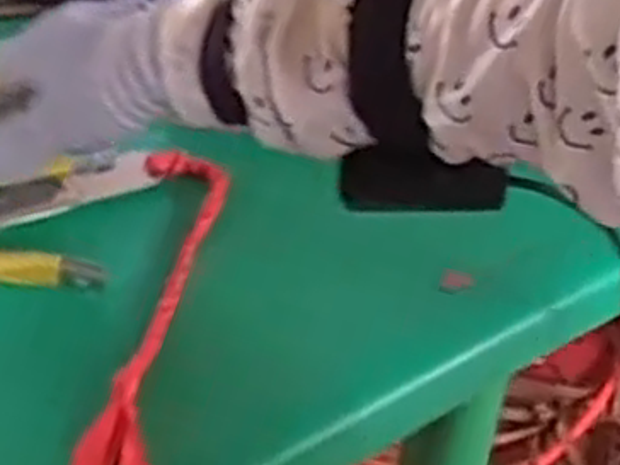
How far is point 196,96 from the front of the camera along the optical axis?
479 millimetres

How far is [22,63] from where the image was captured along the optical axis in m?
0.534

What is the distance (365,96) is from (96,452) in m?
0.189

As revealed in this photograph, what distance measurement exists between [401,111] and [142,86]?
11.2 cm

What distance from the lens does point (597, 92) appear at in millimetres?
384

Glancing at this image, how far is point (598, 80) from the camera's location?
37.9 centimetres

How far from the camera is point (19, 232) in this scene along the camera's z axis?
592 mm

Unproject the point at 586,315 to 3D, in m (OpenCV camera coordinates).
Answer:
(0.147, 0.044, 0.613)

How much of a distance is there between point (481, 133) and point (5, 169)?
0.743ft

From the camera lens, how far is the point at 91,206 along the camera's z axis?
62.5cm

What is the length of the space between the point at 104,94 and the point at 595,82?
0.695 ft

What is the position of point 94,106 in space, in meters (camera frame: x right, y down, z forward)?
(-0.091, -0.054, 0.494)

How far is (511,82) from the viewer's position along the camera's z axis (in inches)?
15.77

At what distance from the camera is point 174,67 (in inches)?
18.45

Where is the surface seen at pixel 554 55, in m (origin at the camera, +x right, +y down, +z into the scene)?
(0.084, -0.061, 0.388)

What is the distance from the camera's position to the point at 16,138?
52.4 cm
